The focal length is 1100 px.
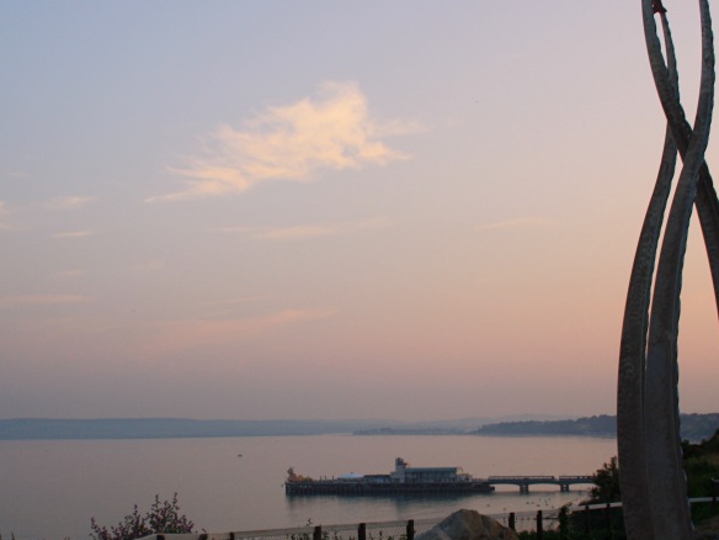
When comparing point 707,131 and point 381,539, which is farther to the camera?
point 381,539

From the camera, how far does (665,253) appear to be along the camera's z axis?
11182mm

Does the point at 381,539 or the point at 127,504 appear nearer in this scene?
the point at 381,539

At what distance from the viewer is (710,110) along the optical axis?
38.8 feet

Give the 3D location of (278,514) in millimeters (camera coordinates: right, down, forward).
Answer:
(-5118, 15424, 69362)

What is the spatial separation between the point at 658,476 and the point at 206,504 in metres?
69.1

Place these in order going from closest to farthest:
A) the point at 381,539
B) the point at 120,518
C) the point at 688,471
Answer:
the point at 381,539, the point at 688,471, the point at 120,518

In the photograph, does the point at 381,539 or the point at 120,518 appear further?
the point at 120,518

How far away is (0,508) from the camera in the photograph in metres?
70.4

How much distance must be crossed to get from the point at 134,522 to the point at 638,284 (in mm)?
6772

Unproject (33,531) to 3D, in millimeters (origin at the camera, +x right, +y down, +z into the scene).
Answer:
(-14840, 11925, 49425)

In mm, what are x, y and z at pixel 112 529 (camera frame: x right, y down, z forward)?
(-3358, 3524, 14808)

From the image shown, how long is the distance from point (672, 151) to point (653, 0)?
5.66 feet

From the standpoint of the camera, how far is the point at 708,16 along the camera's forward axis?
12.2 meters

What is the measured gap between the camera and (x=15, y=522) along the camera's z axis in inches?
2249

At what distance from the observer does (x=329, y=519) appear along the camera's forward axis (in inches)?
2706

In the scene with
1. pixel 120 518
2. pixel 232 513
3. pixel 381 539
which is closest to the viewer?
pixel 381 539

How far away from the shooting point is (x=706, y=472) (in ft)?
98.1

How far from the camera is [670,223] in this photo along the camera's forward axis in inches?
444

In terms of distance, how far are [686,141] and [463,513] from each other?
177 inches

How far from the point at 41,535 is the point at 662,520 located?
39569 mm

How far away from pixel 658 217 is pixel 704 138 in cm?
98

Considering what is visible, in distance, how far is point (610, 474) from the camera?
2893cm
